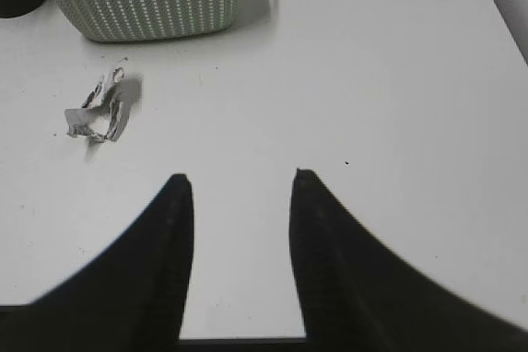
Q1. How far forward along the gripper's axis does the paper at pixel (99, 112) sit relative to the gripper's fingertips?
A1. 285 millimetres along the approach axis.

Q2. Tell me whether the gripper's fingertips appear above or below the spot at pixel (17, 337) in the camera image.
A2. In the camera image, the gripper's fingertips are above the spot at pixel (17, 337).

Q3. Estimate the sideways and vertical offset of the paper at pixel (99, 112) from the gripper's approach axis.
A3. Shift 128 millimetres to the left and 99 millimetres down.

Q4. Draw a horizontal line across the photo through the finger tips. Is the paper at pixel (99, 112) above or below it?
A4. The paper at pixel (99, 112) appears above the finger tips in the photo.

